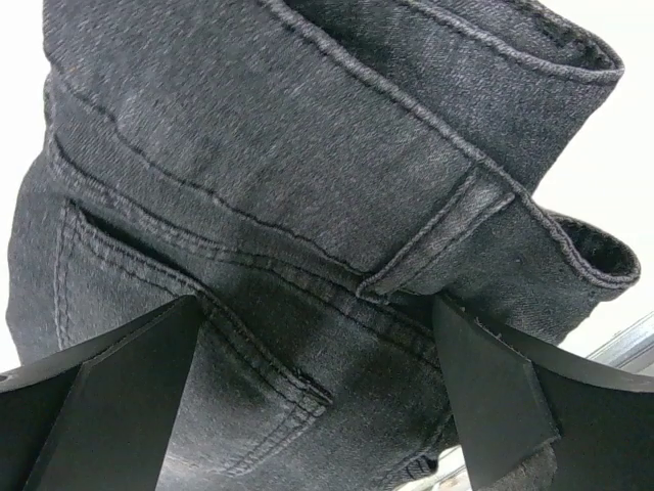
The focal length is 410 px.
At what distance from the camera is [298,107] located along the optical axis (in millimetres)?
102

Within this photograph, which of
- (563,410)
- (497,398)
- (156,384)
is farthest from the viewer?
(156,384)

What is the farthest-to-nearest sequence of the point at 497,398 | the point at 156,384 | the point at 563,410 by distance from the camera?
1. the point at 156,384
2. the point at 497,398
3. the point at 563,410

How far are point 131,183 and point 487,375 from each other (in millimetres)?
115

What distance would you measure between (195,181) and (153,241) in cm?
3.3

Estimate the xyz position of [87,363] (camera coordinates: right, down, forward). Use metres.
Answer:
(-0.051, 0.024, 0.084)

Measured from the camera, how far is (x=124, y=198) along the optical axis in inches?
5.02

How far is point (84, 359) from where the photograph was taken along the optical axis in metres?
0.086

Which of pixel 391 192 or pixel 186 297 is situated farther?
pixel 186 297

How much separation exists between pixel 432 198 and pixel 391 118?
0.076 ft

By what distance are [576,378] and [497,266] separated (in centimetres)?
5.0

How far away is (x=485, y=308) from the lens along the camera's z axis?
4.77 inches

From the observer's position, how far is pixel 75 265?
144mm

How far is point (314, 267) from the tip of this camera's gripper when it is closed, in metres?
0.023

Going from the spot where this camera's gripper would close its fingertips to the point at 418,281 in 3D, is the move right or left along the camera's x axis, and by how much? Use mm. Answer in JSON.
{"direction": "right", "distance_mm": 31}

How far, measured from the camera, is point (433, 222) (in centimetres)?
10.8

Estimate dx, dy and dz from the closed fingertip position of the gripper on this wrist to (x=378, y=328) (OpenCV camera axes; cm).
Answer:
(2.2, 0.7, -1.5)

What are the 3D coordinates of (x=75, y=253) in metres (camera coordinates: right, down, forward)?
(-0.090, 0.002, 0.142)

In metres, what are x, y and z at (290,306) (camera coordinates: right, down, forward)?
(-0.013, 0.019, 0.135)

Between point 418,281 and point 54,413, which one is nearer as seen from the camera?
point 54,413

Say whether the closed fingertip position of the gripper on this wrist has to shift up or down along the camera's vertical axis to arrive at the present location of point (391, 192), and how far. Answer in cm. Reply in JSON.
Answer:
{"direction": "up", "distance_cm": 3.4}

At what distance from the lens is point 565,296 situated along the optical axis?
0.112 metres

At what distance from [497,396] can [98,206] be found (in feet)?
0.427

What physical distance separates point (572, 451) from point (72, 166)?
0.486 ft

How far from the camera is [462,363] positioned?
0.375ft

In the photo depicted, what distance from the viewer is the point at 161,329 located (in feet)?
0.381

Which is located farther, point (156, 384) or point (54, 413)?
point (156, 384)
